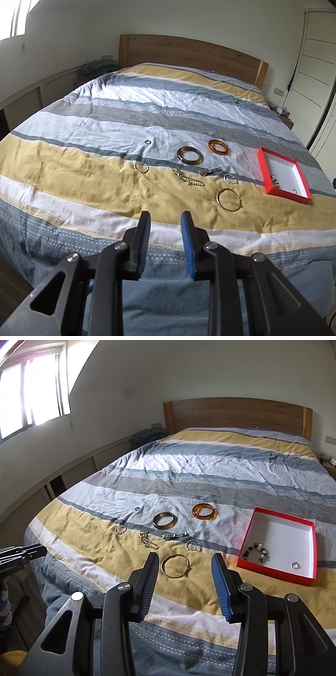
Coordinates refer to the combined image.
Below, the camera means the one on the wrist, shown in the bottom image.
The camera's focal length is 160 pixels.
Weighing the red box seen at (x=312, y=551) against the bed seen at (x=233, y=464) for camera distance, the nearer is the red box.
Looking at the point at (x=270, y=499) and the point at (x=272, y=526), the one further back is the point at (x=270, y=499).
Out of the point at (x=187, y=437) and the point at (x=107, y=523), the one further from the camera is the point at (x=187, y=437).
Checking the point at (x=243, y=389) against the point at (x=265, y=578), the one with less depth is the point at (x=265, y=578).
